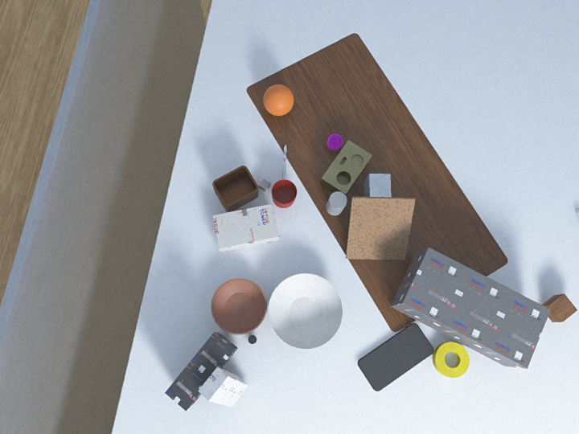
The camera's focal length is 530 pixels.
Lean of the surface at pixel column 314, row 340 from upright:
47°
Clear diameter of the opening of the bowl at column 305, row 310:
0.146 m
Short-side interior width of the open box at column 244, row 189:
0.055 m
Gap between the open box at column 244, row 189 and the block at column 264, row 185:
0.006 m
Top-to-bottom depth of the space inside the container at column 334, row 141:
0.021 m
